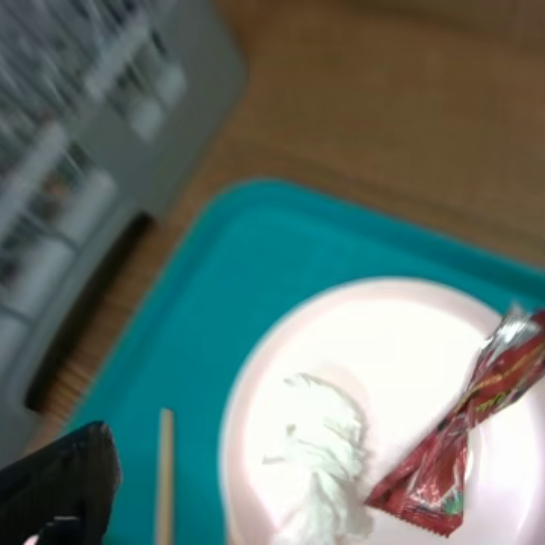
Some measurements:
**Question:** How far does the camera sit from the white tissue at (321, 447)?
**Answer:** 28 centimetres

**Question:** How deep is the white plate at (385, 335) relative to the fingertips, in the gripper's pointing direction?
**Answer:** 18 centimetres

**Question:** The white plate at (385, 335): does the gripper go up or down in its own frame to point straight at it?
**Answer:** Down

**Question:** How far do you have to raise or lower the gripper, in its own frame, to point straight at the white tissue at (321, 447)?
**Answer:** Down by 13 centimetres

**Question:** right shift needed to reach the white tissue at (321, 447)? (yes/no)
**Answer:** No

